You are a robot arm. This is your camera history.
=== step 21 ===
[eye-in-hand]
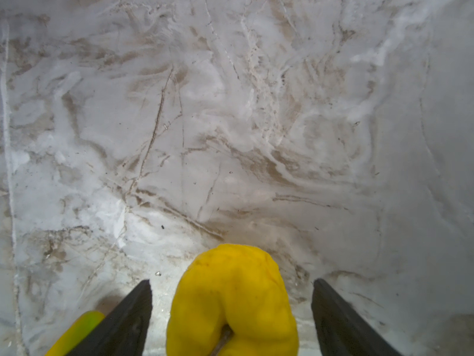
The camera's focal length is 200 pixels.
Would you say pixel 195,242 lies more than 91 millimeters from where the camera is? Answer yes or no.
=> yes
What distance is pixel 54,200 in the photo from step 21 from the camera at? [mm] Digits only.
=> 161
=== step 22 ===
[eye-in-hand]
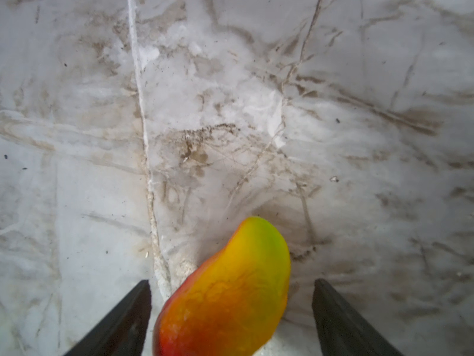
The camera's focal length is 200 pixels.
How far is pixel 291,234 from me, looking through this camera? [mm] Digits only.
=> 114
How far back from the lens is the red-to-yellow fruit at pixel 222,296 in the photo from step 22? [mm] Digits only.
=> 80
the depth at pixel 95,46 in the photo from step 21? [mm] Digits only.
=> 176
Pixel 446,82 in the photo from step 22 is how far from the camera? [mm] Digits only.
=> 107
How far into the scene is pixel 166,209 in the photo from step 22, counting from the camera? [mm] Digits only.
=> 132
